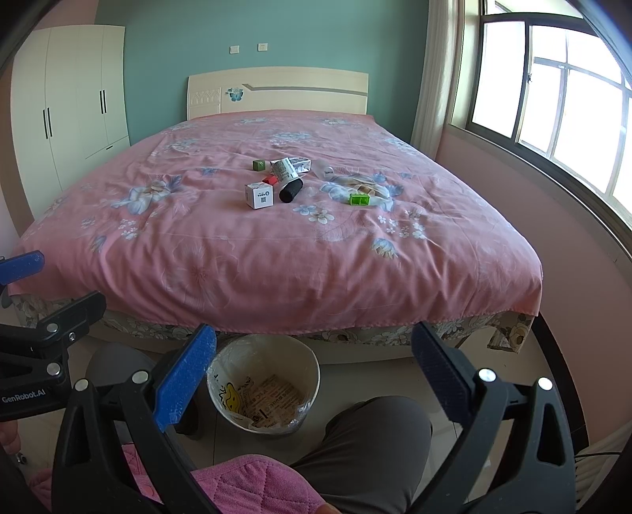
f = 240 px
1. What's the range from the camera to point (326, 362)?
74.0 cm.
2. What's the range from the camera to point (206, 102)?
186.4 cm.
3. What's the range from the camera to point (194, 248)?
40.2 cm.
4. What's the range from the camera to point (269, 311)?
41.7 cm.
